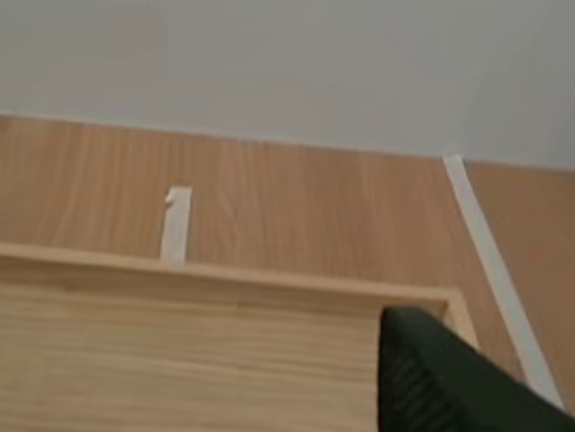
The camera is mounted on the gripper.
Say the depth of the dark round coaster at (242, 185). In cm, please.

Not in this picture.

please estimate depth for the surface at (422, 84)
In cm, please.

48.4

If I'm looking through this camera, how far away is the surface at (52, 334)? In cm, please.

33.9

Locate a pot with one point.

Can't see any pot.

